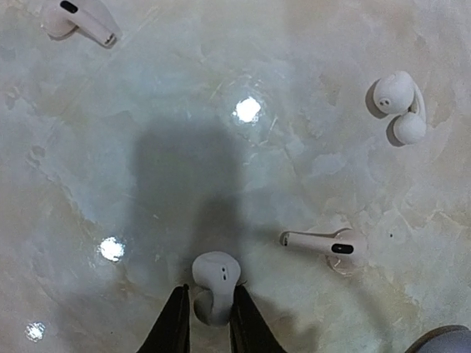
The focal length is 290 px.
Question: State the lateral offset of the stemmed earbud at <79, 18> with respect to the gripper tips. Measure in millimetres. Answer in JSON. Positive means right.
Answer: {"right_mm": -46}

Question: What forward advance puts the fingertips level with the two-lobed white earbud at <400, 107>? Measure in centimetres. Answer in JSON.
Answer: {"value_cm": 1.9}

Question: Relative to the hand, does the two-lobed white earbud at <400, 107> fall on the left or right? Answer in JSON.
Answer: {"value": "right"}

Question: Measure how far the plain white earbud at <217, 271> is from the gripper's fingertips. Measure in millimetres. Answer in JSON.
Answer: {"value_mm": 12}

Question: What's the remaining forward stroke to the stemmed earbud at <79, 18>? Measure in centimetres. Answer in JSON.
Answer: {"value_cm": 3.6}

